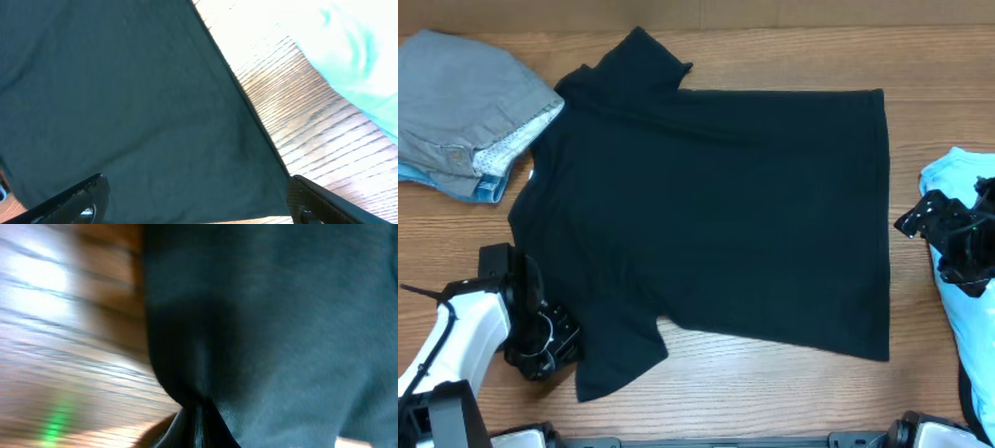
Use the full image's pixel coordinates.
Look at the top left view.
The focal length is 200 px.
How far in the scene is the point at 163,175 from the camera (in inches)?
11.90

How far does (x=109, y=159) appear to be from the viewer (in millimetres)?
337

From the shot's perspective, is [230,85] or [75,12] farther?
[75,12]

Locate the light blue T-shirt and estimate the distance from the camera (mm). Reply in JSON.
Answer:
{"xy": [354, 56], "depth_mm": 155}

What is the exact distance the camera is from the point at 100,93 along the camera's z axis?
29.9cm

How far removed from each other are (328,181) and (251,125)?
100 millimetres

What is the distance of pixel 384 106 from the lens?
0.161 m

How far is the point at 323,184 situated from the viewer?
21.9 cm

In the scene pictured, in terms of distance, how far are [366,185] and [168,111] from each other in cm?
23.1

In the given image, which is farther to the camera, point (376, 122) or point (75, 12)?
point (75, 12)

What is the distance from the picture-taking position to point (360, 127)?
18.9cm

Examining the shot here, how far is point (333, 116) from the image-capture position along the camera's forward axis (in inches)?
7.67

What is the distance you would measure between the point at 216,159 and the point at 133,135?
128mm

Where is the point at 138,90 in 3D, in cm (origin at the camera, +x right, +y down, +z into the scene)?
(-7.8, -2.8, 27.1)

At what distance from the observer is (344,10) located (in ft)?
0.506

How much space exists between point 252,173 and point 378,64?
0.162 metres

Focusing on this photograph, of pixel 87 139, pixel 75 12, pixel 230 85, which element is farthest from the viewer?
pixel 87 139

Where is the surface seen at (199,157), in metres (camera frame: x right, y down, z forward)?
(0.003, 0.062, 0.268)
